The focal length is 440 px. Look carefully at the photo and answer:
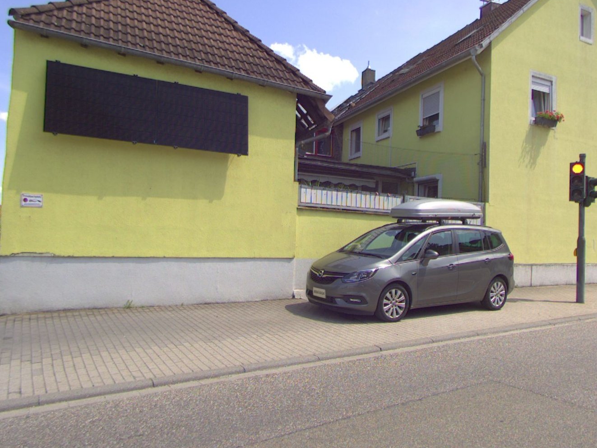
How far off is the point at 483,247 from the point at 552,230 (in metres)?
5.82

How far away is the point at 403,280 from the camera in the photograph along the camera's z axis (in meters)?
7.77

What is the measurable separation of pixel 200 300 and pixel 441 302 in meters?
4.71

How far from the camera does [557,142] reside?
13.3m

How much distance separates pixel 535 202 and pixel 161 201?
10422 mm

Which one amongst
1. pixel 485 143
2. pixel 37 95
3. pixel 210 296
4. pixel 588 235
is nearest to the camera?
pixel 37 95

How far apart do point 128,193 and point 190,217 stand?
1155 mm

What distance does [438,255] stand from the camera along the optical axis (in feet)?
26.5

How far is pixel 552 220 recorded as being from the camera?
521 inches

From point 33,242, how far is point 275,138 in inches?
185

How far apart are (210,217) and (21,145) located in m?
3.24

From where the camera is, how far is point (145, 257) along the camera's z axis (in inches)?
308

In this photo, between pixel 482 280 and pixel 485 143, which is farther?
pixel 485 143

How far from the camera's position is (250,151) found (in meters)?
8.72

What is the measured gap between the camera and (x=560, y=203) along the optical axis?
1337 centimetres

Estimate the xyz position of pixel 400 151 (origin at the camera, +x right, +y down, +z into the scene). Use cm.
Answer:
(352, -244, 1557)

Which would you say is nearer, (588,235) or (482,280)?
(482,280)

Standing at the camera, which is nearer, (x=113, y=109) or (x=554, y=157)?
(x=113, y=109)

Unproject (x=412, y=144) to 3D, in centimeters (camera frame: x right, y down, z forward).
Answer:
(379, -254, 1497)

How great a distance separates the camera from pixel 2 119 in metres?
6.77

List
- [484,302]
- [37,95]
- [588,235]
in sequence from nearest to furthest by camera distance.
[37,95], [484,302], [588,235]

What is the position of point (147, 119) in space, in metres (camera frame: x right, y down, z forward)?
(-2.63, -1.74, 7.64)

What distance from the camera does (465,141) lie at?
12694mm
